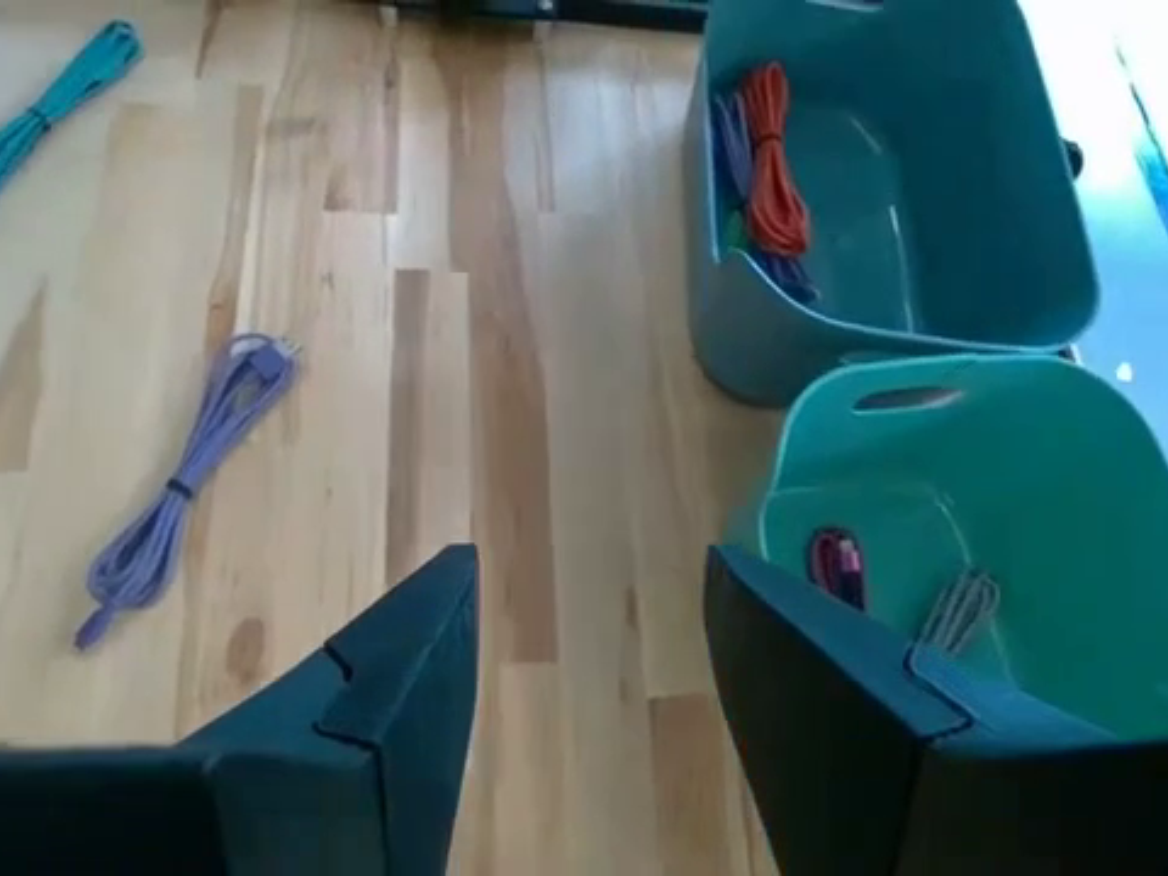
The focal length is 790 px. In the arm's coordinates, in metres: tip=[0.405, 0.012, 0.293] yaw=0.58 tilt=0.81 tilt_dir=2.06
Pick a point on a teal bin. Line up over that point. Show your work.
Teal bin: at (976, 458)
Spot straight below the gripper: (485, 751)
Offset right in the picture ≈ 0.262 m
Offset up in the picture ≈ 0.150 m
Picture right, in the arm's axes = (cos(yaw), sin(yaw)) = (cos(0.58), sin(0.58)) = (0.836, 0.548)
Picture up, in the arm's axes = (-sin(yaw), cos(yaw)) = (-0.548, 0.836)
Move = offset right * picture right + offset up * picture up = 0.262 * (0.836, 0.548) + 0.150 * (-0.548, 0.836) = (0.137, 0.269) m
New position = tip + move = (0.405, 0.012) + (0.137, 0.269) = (0.542, 0.281) m
Length of the move = sqrt(0.137^2 + 0.269^2) = 0.302 m
Lined up before the move (within 0.02 m)? 0.302 >= 0.02, so no
